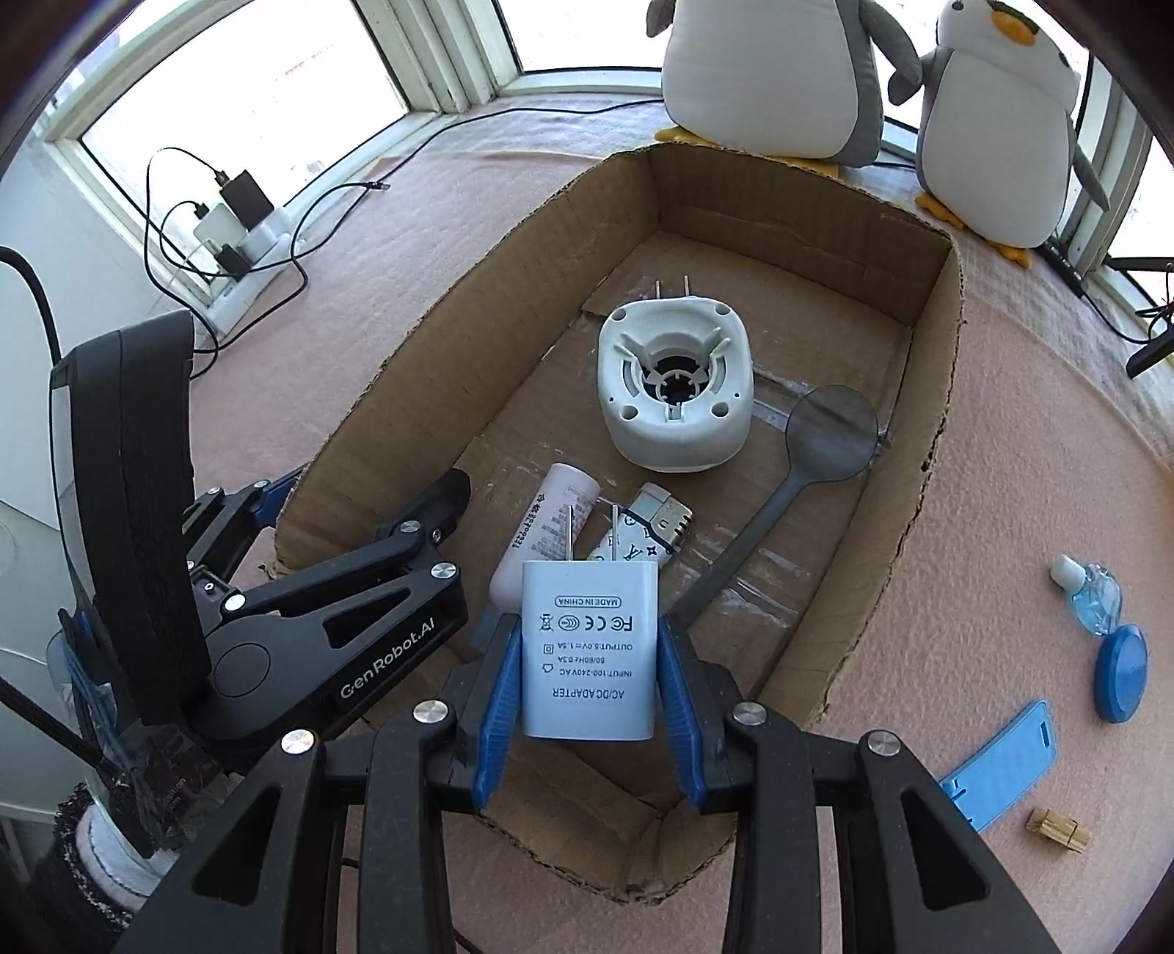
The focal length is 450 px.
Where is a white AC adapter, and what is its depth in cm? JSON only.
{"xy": [588, 614], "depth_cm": 10.5}
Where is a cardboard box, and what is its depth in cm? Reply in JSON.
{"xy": [841, 286], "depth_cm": 18.2}
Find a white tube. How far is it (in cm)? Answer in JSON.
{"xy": [540, 534], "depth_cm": 15.0}
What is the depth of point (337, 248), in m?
0.32
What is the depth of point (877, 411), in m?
0.16
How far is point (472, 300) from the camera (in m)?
0.16
